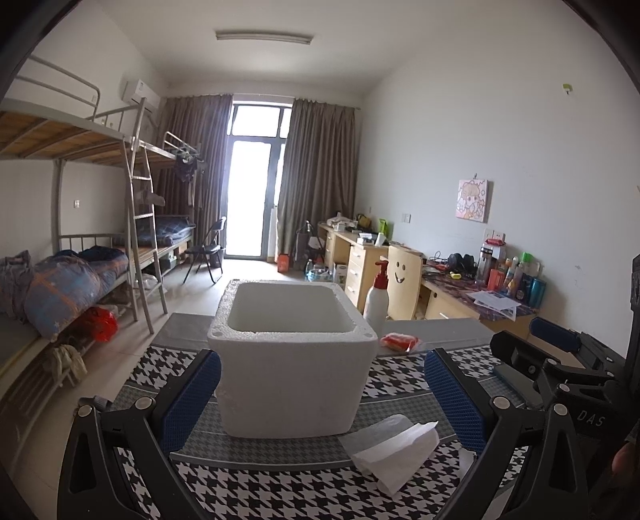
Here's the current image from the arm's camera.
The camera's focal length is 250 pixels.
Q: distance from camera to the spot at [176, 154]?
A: Around 2.20m.
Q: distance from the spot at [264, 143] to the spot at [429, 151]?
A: Close to 2.67m.
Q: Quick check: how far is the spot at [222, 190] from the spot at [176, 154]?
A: I'd say 1.24m.
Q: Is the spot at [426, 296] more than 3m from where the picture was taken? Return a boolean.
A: False
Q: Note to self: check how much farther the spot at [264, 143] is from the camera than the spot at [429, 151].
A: My estimate is 1.55m.
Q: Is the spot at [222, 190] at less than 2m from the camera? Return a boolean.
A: False
